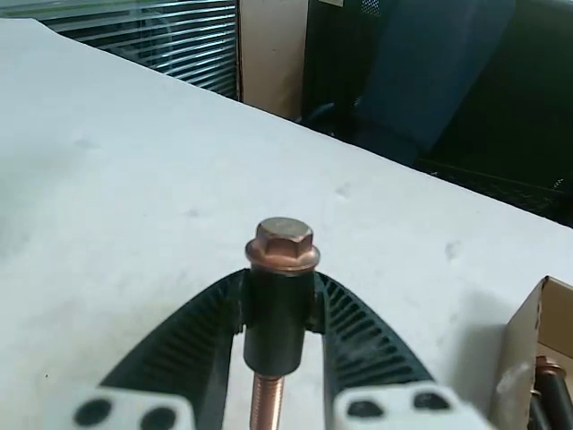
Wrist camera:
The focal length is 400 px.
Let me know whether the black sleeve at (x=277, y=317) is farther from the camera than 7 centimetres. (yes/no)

yes

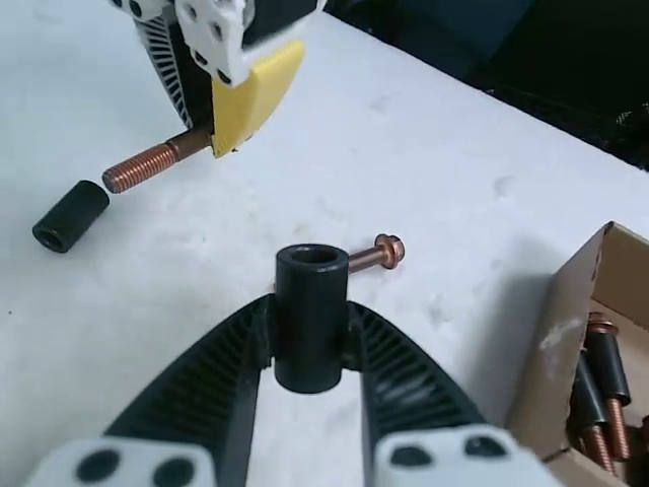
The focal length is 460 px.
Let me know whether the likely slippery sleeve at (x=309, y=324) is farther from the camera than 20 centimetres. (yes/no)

no

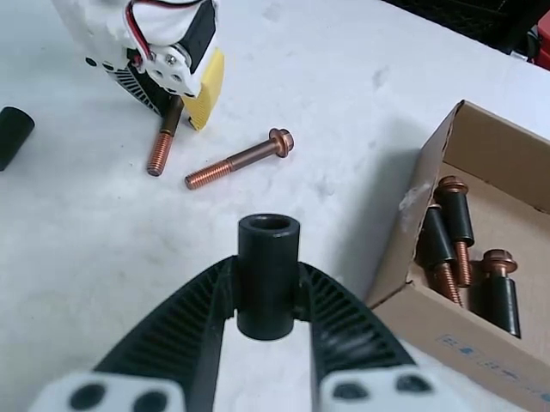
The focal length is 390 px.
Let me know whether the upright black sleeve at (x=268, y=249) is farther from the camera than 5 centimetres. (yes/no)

yes

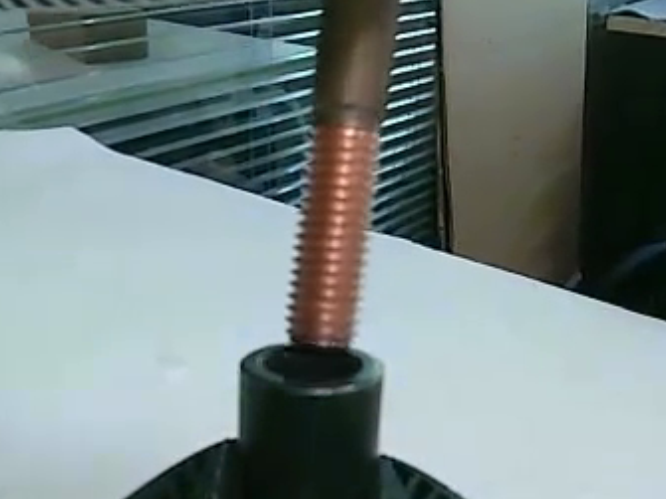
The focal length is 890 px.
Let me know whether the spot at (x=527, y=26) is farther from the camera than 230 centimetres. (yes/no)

no

